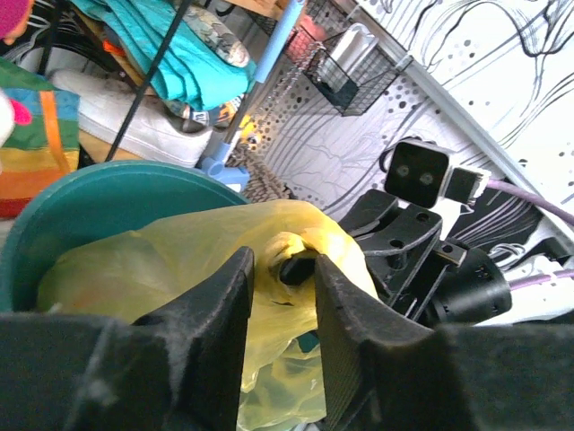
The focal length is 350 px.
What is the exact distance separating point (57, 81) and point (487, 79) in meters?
0.801

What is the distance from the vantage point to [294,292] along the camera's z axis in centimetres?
15.5

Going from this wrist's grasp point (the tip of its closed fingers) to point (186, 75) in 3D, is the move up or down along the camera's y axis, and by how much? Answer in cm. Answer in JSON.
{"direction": "up", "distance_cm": 22.5}

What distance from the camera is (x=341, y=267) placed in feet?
0.502

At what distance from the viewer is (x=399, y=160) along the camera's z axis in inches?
10.06

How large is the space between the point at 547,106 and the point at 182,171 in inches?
27.19

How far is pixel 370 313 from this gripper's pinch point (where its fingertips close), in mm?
69

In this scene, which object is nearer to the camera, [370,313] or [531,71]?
[370,313]

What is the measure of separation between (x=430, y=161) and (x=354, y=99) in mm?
569

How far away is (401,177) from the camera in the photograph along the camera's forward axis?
0.848ft

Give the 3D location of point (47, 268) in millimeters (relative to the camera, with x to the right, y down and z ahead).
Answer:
(-191, 38, 275)

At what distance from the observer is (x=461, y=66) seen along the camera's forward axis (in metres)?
0.702

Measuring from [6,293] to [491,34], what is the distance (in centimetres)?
82.6

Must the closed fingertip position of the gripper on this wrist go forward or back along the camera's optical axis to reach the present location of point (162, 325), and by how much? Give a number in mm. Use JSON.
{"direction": "back", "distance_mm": 79}

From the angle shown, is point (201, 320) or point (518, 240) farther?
point (518, 240)

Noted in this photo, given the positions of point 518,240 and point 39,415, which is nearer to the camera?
point 39,415

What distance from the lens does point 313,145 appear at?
3.012 ft

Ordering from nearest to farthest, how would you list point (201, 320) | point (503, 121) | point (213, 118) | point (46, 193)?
point (201, 320)
point (46, 193)
point (213, 118)
point (503, 121)

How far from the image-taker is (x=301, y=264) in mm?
152

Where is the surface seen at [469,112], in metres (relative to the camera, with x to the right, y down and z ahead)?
(0.377, -0.223, 0.715)

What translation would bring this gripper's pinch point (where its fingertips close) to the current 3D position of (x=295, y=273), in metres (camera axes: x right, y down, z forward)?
(0.005, 0.007, 0.003)

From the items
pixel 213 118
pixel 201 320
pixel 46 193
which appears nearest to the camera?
pixel 201 320

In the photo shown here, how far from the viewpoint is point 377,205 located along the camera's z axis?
0.235 m

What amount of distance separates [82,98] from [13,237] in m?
0.489

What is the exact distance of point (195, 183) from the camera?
13.38 inches

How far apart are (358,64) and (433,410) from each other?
729mm

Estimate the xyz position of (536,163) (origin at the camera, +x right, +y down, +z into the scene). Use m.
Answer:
(0.491, -0.112, 0.678)
